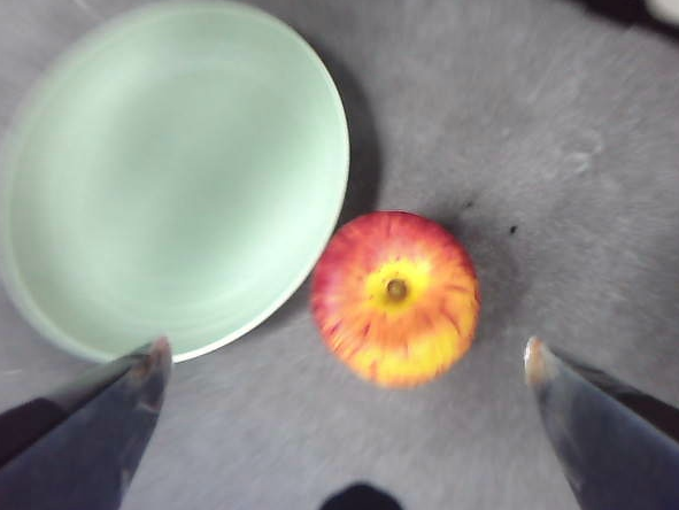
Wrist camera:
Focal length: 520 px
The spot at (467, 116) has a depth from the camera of 269 millimetres.
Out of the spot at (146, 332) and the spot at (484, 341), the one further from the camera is the spot at (146, 332).
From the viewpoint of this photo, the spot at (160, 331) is 278 millimetres away.
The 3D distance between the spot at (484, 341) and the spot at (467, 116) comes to 116 millimetres.
